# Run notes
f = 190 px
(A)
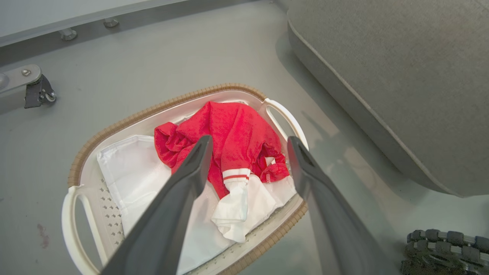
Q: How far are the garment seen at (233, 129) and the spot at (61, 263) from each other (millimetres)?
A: 375 millimetres
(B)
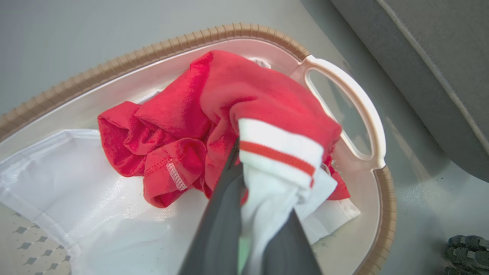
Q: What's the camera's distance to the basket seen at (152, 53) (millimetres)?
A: 138 millimetres
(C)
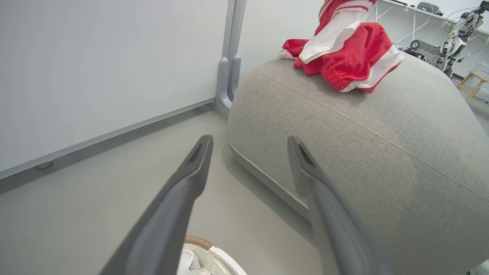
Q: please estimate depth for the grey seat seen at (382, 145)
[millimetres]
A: 297 millimetres
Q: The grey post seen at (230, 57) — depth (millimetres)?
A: 687 millimetres
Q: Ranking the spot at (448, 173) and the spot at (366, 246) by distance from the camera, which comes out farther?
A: the spot at (448, 173)
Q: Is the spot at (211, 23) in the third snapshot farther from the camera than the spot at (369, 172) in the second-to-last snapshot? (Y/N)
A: Y
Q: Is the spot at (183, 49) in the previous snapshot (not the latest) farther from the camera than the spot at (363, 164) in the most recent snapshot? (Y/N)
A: N
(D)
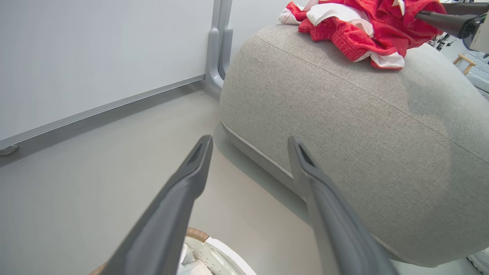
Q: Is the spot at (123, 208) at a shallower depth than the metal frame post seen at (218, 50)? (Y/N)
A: Y
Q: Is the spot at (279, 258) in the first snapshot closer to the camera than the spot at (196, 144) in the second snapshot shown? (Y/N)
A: N
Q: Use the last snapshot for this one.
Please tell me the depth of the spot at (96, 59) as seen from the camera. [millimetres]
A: 390 millimetres
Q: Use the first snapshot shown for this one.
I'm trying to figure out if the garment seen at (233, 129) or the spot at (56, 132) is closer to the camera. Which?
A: the garment seen at (233, 129)
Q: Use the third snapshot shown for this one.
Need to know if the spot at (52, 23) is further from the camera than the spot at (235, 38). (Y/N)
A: N
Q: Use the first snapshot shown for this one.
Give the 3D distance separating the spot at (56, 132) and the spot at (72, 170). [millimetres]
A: 248 millimetres
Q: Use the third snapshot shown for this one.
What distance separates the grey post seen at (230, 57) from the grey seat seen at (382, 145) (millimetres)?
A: 564 millimetres
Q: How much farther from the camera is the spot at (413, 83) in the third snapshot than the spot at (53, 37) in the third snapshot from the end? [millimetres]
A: 181 millimetres
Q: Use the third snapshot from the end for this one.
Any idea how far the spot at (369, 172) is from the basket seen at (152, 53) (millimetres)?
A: 204 millimetres
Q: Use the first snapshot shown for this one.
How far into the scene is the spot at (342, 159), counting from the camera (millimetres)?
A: 455 millimetres
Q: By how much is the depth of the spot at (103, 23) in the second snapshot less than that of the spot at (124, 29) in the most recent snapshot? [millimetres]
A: 115 millimetres
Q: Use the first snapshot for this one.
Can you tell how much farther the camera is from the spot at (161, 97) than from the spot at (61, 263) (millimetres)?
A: 156 millimetres
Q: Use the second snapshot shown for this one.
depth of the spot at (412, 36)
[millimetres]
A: 254 millimetres
